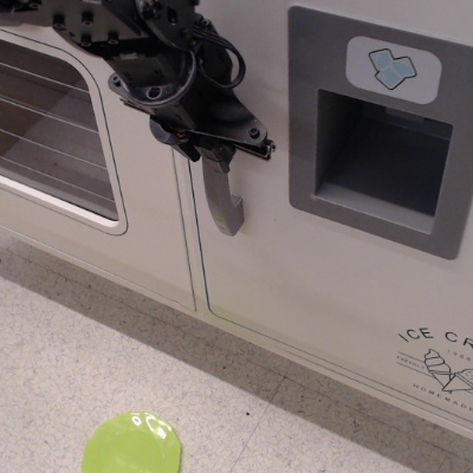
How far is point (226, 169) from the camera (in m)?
0.446
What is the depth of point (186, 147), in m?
0.452
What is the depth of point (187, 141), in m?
0.450
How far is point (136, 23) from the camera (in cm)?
29.7
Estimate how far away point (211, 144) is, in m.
0.409
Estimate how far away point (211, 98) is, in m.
0.398
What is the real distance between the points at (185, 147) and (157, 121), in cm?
3.5
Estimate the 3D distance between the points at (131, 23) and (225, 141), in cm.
12.8
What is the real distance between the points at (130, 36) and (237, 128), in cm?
10.8
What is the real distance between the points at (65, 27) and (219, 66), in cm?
11.9
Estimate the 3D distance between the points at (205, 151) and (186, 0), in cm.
10.5
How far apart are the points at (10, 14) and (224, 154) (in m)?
0.168
